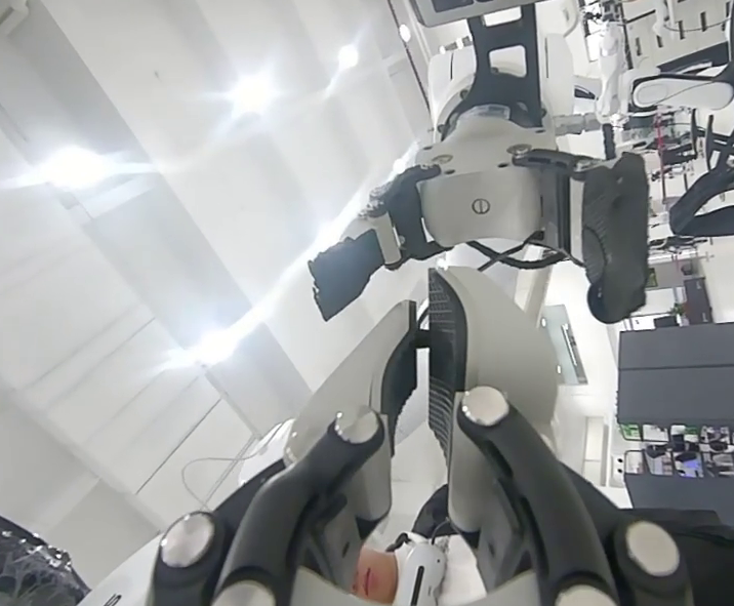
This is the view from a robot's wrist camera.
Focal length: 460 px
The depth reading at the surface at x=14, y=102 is 434 cm.
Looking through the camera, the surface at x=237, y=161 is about 518 cm away.
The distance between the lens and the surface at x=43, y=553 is 58 cm.
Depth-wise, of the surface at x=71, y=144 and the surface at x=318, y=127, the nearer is the surface at x=71, y=144.
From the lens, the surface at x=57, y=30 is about 429 cm away.
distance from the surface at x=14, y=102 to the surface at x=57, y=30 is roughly 73 cm
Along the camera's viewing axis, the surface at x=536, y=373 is 10 cm out.
